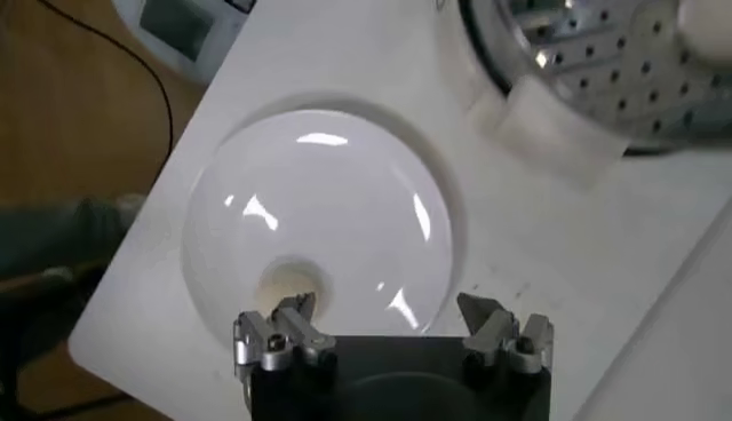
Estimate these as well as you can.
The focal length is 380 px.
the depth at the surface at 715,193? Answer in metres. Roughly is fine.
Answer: Roughly 0.45m
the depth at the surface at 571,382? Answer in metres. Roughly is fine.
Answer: Roughly 0.47m
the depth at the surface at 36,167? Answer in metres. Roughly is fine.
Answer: Roughly 1.22m
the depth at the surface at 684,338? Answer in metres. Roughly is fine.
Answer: Roughly 0.46m
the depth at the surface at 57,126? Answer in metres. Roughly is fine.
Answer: Roughly 1.21m
